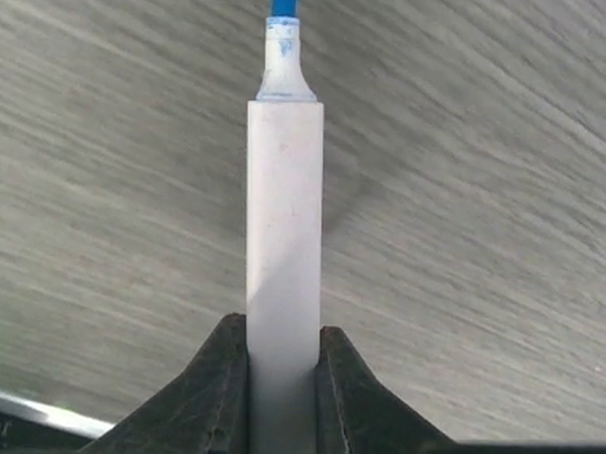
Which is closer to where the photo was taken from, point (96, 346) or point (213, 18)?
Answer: Point (213, 18)
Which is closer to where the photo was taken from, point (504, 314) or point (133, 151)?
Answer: Point (133, 151)
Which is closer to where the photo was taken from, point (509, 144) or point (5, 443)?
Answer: Point (509, 144)
